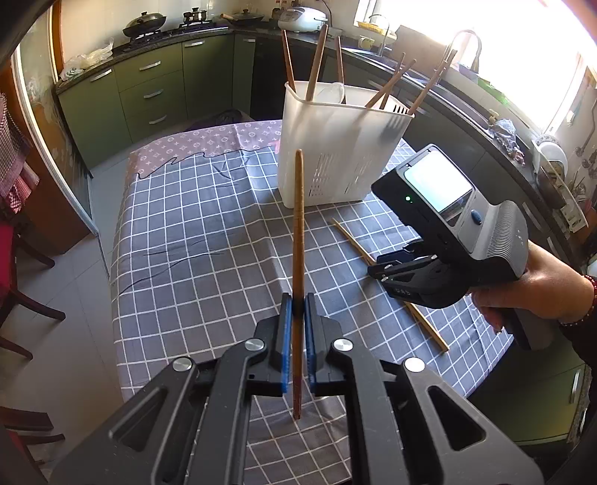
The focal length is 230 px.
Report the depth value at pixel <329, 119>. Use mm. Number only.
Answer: 193
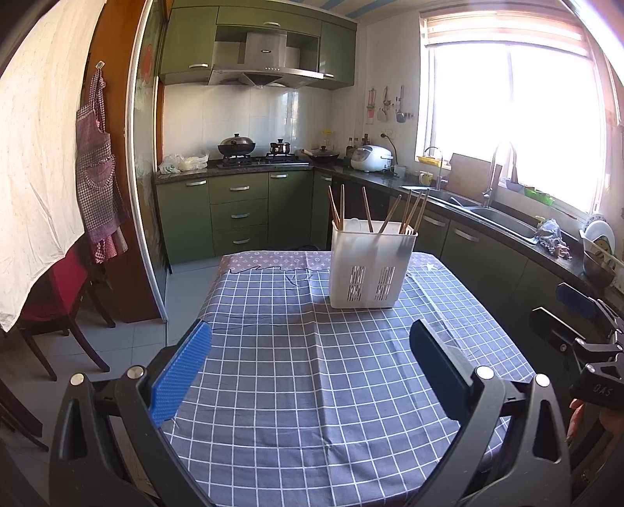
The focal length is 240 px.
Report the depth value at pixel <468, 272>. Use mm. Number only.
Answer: 874
